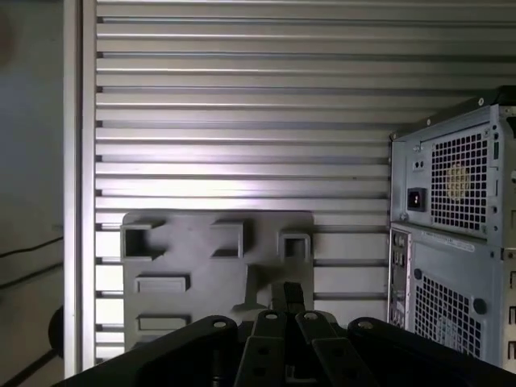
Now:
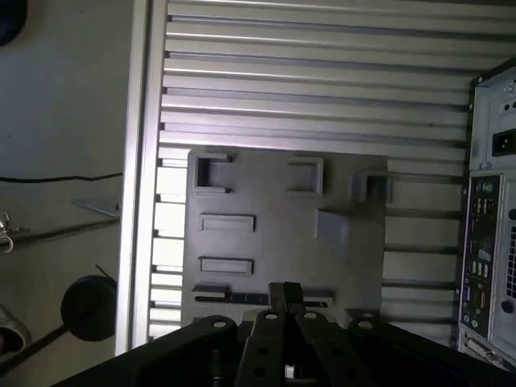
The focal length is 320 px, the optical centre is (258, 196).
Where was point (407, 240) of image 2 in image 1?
[336, 289]
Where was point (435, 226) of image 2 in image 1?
[362, 275]
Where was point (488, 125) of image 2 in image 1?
[405, 177]
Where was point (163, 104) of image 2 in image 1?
[97, 171]
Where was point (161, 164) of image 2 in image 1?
[100, 228]
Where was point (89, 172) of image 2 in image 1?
hidden
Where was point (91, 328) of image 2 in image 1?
hidden
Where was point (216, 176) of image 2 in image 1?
[150, 239]
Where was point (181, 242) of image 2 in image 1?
[121, 301]
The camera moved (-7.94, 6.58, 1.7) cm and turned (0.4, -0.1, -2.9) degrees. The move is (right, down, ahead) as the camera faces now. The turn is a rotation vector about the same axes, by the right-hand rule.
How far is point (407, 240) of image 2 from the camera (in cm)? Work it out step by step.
Match in image 1: (336, 289)
Lens distortion: small
With the camera's turn undone = (336, 289) rotated by (-0.4, 0.1, 2.9) degrees = (332, 295)
Parallax in x = 332 - 407 = -75 px
Pixels from centre = 332 - 258 = 74 px
Depth = (focal length · move right - pixels from centre · move ahead) / parallax = (320 · (-7.94) - 74 · 1.7) / (-75) = (-2540.8 - 125.8) / (-75) = -2666.6 / (-75) = 35.6 cm
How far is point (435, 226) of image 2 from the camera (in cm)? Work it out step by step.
Match in image 1: (362, 275)
Lens distortion: small
With the camera's turn undone = (362, 275) rotated by (-0.4, 0.1, 2.9) degrees = (359, 283)
Parallax in x = 359 - 435 = -76 px
Pixels from centre = 359 - 258 = 101 px
Depth = (focal length · move right - pixels from centre · move ahead) / parallax = (320 · (-7.94) - 101 · 1.7) / (-76) = (-2540.8 - 171.7) / (-76) = -2712.5 / (-76) = 35.7 cm
